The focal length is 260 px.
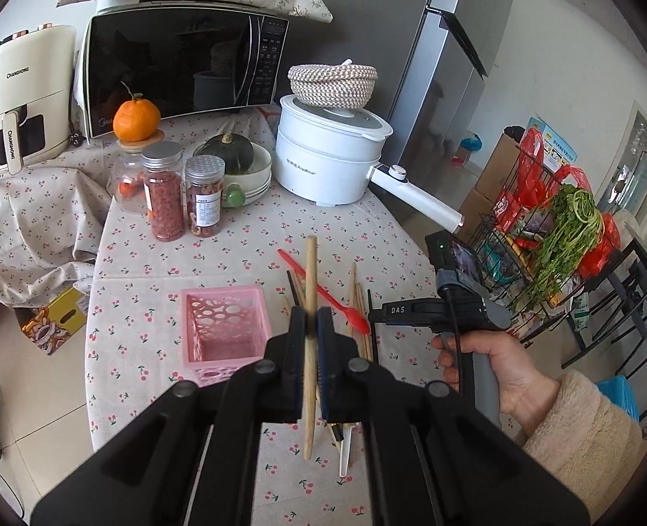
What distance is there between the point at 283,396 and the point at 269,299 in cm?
28.3

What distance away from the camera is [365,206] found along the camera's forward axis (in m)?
0.572

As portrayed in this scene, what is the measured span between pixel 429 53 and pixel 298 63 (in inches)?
16.44

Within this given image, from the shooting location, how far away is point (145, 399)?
205 mm

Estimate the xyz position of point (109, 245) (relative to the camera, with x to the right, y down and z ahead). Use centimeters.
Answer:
(-33.5, -2.3, 30.9)

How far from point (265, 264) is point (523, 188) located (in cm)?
52.7

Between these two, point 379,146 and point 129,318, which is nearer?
point 129,318

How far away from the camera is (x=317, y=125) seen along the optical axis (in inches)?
15.60

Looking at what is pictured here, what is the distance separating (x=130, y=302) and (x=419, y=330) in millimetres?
415

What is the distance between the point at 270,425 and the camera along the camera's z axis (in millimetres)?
236

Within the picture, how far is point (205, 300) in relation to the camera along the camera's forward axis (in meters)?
0.223

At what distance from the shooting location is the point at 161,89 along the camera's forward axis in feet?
1.136

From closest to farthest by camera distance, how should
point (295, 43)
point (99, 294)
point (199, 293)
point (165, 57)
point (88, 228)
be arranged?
1. point (199, 293)
2. point (99, 294)
3. point (165, 57)
4. point (88, 228)
5. point (295, 43)

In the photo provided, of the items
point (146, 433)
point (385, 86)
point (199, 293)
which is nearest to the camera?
point (146, 433)

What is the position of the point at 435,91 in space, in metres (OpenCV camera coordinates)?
(0.291, -0.428, 0.514)

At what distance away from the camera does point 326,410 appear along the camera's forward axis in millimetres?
71

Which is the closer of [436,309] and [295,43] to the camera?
[436,309]

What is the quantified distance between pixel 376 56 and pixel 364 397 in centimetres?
72.1

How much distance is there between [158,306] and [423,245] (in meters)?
1.036

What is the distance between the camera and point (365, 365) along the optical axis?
0.080 meters

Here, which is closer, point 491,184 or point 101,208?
point 101,208

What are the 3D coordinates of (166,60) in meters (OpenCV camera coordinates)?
(-0.288, -0.373, 0.308)

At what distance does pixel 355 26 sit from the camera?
0.480m
